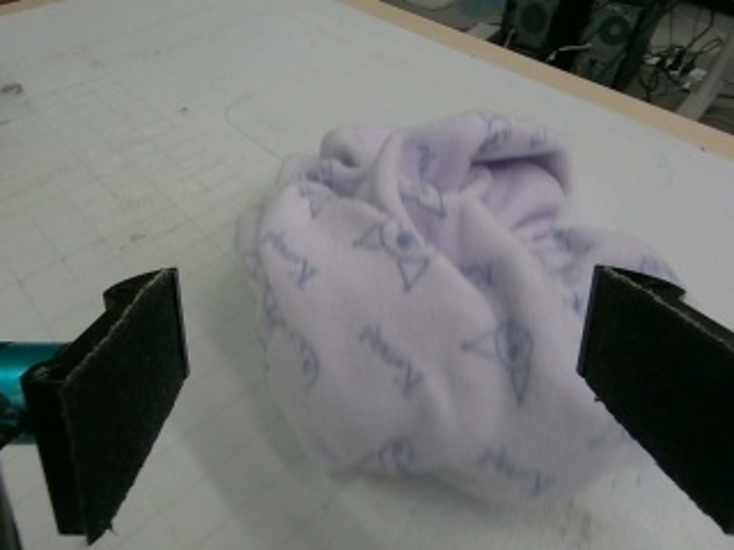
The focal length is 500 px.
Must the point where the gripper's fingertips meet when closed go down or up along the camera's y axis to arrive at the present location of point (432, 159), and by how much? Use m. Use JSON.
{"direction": "up", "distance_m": 0.055}

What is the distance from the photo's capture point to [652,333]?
85 millimetres

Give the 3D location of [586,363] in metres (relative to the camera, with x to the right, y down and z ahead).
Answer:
(0.043, 0.018, 0.102)

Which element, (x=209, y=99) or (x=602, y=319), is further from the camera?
(x=209, y=99)

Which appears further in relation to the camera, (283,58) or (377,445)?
(283,58)

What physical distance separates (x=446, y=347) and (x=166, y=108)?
12.64 inches

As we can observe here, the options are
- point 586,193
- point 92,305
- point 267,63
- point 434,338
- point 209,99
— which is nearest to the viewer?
point 434,338

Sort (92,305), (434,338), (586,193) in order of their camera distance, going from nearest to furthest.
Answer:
(434,338), (92,305), (586,193)

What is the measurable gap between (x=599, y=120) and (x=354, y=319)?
1.022ft

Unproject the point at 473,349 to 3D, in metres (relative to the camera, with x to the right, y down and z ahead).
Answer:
(0.033, 0.023, 0.159)

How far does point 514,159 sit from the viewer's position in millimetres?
254

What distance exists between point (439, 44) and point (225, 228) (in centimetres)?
30.3

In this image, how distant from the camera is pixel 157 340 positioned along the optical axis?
87mm

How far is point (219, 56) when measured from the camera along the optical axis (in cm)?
44.2

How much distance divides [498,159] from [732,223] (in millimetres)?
171

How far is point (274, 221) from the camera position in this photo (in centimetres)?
18.4

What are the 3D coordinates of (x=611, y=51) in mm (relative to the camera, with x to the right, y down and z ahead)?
(732, -675, 1552)

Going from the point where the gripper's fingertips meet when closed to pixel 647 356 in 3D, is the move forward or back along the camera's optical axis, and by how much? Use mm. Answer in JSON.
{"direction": "back", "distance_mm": 27}

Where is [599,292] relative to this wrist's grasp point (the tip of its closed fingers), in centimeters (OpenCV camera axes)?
(4.4, -0.3, -1.4)

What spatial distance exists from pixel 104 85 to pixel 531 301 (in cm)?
39.7

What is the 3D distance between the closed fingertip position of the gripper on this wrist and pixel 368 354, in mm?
55

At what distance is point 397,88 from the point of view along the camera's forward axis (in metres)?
0.408

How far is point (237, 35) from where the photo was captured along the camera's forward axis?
0.475 metres

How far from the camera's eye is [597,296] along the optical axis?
3.90 inches

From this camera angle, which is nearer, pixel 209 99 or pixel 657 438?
pixel 657 438

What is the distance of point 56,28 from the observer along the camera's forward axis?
1.571ft

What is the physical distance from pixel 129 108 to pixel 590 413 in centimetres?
37.8
